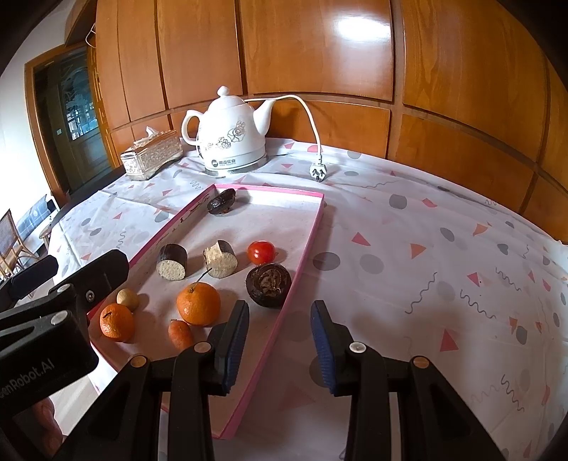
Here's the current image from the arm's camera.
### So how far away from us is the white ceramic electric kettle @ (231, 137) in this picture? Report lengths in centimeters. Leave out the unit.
38.8

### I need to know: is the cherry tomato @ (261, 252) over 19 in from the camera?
No

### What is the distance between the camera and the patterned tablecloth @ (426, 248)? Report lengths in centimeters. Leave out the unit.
25.3

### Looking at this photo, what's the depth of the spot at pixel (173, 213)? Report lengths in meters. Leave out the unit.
0.347

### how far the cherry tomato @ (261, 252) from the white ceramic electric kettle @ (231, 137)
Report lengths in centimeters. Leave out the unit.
28.7

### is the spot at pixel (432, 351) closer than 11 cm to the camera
No

